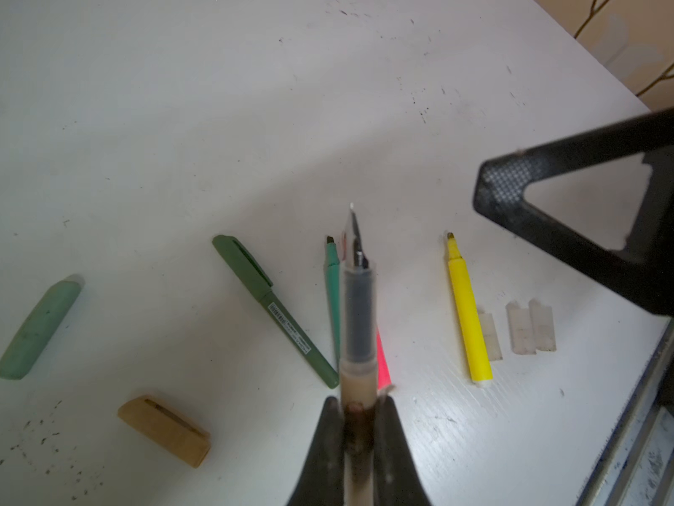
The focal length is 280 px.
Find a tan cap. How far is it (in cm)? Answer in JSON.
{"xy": [165, 431], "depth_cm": 17.0}
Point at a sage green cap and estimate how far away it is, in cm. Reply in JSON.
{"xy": [39, 328], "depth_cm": 17.3}
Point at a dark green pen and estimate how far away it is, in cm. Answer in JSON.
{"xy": [275, 311], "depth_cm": 20.4}
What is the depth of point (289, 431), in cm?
18.9
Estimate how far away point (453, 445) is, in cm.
20.7
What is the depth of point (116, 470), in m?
0.166
